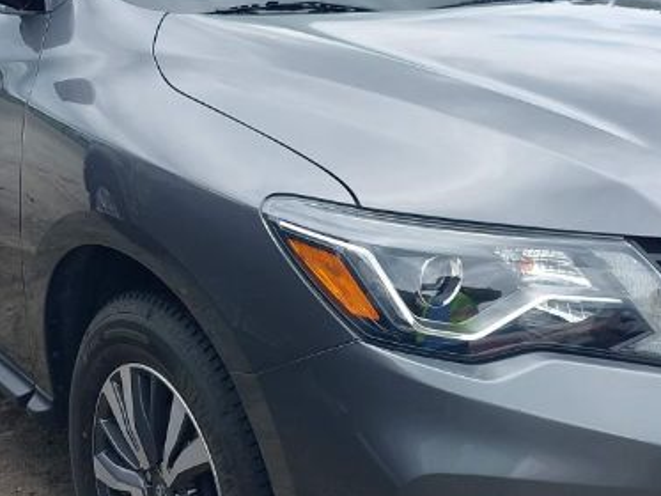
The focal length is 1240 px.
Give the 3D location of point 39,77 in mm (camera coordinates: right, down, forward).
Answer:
(-622, -367, 2671)

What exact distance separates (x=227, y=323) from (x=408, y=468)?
421mm

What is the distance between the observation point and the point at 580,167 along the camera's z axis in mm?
1932

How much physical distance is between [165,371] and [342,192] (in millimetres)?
549

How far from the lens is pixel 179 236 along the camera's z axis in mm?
2140

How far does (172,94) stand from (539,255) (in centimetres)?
82

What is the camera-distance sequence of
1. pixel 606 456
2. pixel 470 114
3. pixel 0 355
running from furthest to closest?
pixel 0 355
pixel 470 114
pixel 606 456

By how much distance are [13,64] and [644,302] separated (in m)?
1.59

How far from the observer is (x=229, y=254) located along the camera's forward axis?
204 cm

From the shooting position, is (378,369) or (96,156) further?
(96,156)

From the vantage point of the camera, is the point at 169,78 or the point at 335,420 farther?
the point at 169,78

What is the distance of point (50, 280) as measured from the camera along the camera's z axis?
2.66 m

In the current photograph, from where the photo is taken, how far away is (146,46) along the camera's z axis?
2.47 m

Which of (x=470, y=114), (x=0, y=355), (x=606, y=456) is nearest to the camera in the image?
(x=606, y=456)

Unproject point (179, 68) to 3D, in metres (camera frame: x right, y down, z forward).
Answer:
(-0.29, -0.35, 2.38)

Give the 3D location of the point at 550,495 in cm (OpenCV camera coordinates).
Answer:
(32, 36, 177)

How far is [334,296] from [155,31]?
87 centimetres

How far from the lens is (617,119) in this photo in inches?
82.6

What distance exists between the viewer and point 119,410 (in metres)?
2.51

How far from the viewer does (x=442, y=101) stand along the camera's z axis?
2145mm

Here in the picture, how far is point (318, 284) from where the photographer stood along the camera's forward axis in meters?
1.90

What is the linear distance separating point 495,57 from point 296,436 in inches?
35.0

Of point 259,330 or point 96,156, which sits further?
point 96,156
